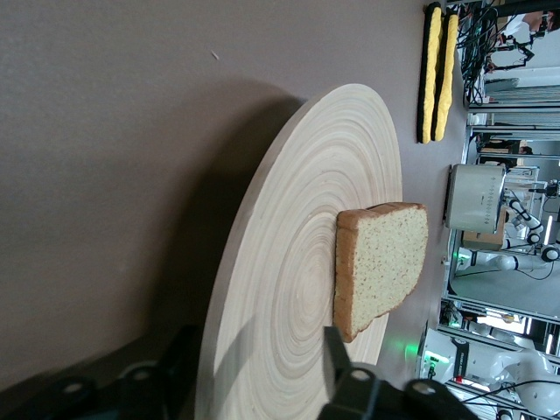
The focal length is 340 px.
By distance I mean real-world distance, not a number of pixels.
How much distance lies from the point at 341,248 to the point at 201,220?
0.153 metres

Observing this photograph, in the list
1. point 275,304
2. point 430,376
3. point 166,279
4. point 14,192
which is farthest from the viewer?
point 430,376

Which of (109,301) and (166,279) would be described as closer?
(109,301)

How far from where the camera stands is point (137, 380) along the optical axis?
0.110 m

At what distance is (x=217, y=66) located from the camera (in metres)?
0.156

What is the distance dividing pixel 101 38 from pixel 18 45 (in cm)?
2.5

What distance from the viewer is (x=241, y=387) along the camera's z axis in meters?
0.174

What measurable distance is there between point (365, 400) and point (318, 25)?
0.232 m

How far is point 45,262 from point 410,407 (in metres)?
0.119

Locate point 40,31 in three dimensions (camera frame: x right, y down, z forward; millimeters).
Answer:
(-68, -51, 95)

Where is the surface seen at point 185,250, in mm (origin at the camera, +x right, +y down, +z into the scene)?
(-44, 17, 154)

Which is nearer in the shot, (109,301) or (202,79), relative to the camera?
(109,301)

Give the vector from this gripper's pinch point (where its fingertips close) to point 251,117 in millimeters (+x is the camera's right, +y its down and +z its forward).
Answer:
(-7, -115, 20)

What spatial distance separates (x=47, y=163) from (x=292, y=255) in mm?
150

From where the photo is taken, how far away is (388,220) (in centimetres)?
30.7

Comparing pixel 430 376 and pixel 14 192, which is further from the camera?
pixel 430 376

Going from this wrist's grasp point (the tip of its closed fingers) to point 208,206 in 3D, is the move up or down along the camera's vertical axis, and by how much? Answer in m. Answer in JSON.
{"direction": "up", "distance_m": 0.066}

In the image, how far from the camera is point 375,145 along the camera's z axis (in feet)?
0.936

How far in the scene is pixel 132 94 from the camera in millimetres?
121

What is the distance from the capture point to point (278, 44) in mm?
197

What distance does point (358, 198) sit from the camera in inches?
11.83

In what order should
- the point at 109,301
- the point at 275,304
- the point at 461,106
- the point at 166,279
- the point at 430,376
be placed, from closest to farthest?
1. the point at 109,301
2. the point at 166,279
3. the point at 275,304
4. the point at 430,376
5. the point at 461,106

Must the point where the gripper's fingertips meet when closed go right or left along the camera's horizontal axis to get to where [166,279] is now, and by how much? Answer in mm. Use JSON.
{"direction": "left", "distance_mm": 40}

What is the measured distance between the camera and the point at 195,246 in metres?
0.159

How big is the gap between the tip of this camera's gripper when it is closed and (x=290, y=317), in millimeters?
73

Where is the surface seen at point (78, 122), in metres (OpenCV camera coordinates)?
(-0.065, -0.029, 0.106)

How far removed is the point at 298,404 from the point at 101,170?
0.219 metres
